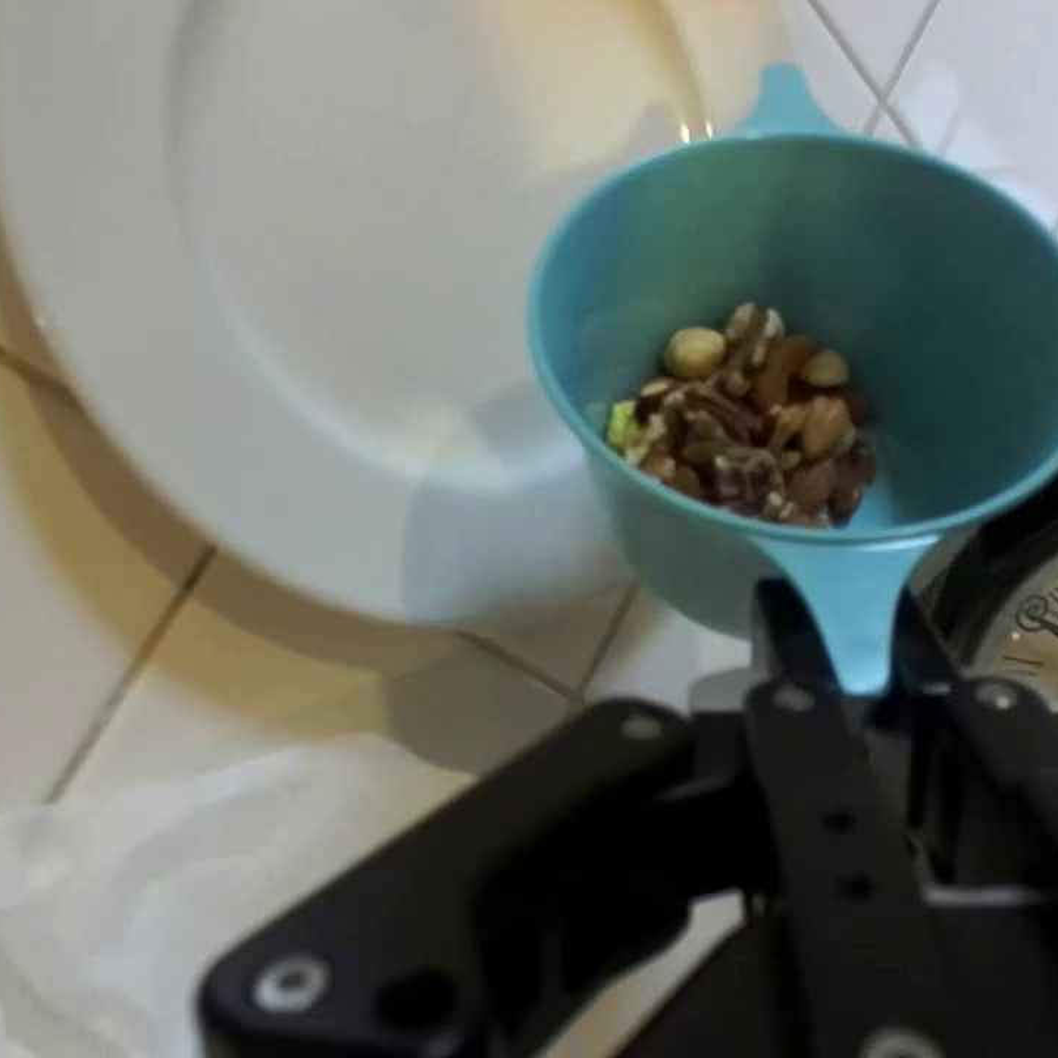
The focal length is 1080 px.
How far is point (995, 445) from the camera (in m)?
0.197
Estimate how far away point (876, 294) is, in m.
0.217
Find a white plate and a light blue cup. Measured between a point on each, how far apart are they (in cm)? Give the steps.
White plate: at (291, 171), depth ≈ 24.0 cm
Light blue cup: at (800, 218), depth ≈ 21.1 cm
Difference in the image plane ≈ 11.1 cm
Depth difference = 24.0 − 21.1 = 2.9 cm
Total distance = √(difference in the image plane² + depth difference²) = √(11.1² + 2.9²) = 11.5 cm
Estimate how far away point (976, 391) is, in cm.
20.4
